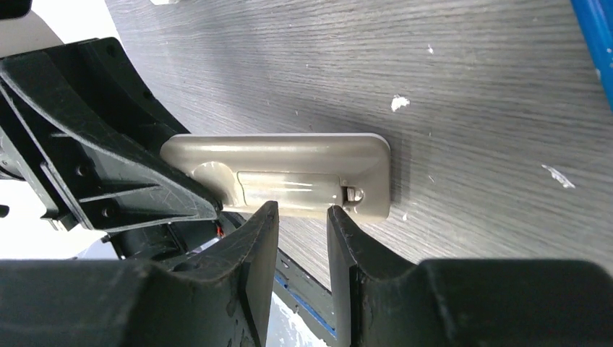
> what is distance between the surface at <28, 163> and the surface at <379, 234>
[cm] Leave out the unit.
20.1
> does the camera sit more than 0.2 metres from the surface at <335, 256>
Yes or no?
no
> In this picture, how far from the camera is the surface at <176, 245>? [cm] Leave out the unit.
44.2
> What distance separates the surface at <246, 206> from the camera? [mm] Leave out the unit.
176
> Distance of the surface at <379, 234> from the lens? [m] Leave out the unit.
0.192
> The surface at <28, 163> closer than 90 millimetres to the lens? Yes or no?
no
